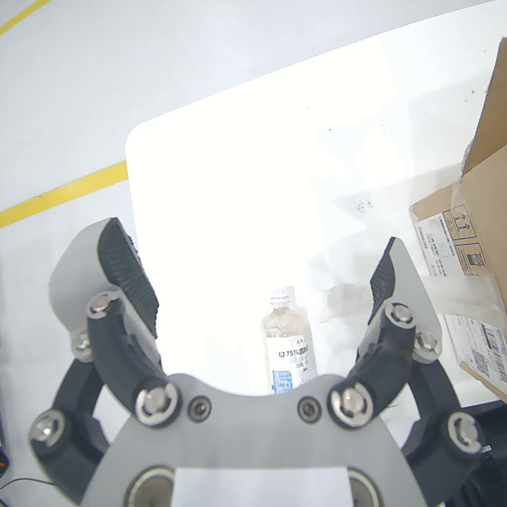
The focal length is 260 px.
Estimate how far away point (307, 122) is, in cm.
43.8
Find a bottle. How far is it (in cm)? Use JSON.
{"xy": [286, 332], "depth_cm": 35.7}
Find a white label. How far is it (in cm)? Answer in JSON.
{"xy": [289, 356], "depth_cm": 34.2}
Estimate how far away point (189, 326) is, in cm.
44.8
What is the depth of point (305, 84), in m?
0.445
